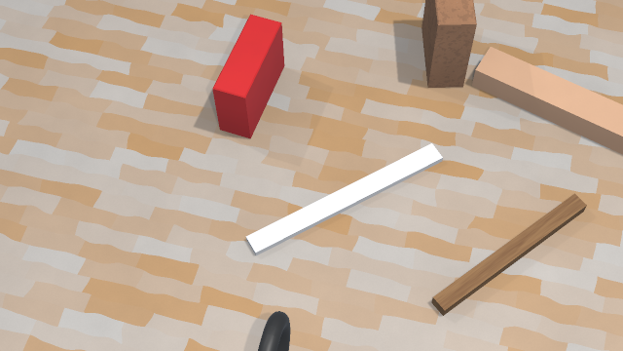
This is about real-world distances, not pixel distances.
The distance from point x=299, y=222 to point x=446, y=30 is 16.1 centimeters.
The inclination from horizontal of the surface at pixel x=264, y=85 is 90°.
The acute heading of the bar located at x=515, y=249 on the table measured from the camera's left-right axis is 37°.
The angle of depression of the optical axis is 59°.
